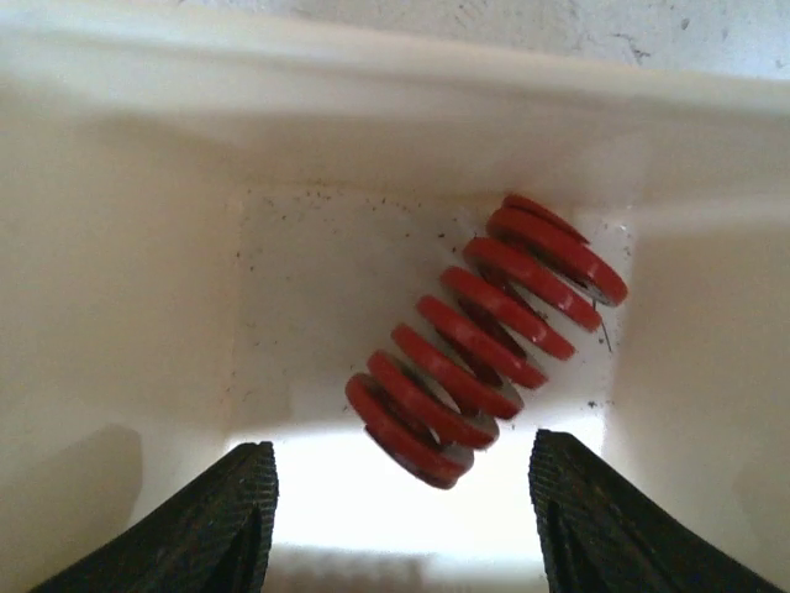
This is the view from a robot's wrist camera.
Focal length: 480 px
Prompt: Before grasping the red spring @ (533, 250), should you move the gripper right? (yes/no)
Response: yes

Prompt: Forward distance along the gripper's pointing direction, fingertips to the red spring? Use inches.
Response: about 0.7 inches

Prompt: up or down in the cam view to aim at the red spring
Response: up

